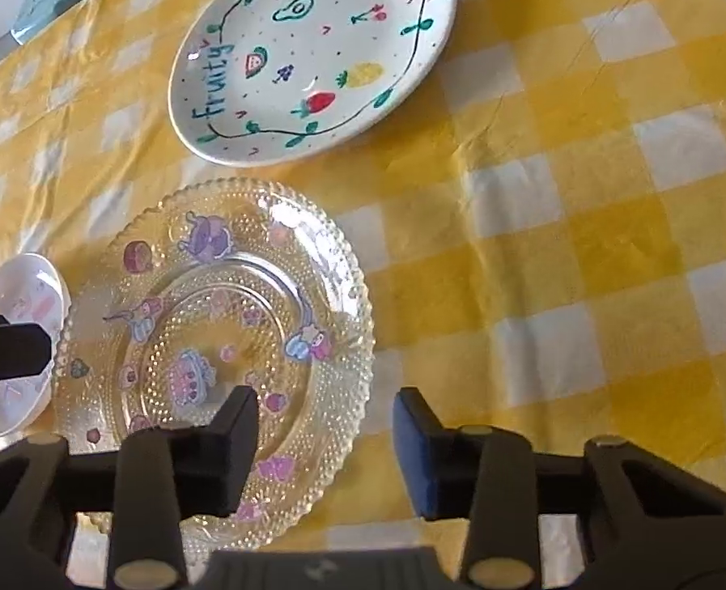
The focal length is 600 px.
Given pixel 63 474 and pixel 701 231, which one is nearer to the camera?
pixel 63 474

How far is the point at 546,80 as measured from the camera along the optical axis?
0.713 feet

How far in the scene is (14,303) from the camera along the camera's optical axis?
0.297 meters

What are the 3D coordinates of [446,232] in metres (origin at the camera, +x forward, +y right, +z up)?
(0.214, 0.030, 0.022)

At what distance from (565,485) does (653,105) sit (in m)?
0.164

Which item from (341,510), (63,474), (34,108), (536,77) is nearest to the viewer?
(63,474)

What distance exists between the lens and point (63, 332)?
0.255 m

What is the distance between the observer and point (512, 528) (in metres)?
0.069

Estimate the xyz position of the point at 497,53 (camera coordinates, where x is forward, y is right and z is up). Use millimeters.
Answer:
(231, 56, 98)

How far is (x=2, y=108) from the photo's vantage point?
15.69 inches

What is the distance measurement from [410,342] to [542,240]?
0.056m

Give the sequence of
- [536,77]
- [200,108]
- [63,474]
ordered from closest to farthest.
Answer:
[63,474] < [536,77] < [200,108]

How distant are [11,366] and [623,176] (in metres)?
0.218

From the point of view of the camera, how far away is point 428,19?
237 mm

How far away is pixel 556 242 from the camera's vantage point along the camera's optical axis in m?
0.196

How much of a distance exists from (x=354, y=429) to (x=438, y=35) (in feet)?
0.508

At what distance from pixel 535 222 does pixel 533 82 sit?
6.0 centimetres

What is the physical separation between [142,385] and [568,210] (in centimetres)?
18.2

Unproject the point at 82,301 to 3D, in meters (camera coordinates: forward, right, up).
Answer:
(0.261, -0.130, -0.004)

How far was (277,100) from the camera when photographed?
262 millimetres

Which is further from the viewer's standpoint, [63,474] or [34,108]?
[34,108]

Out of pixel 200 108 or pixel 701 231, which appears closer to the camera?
pixel 701 231

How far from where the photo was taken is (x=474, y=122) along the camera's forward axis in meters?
0.224
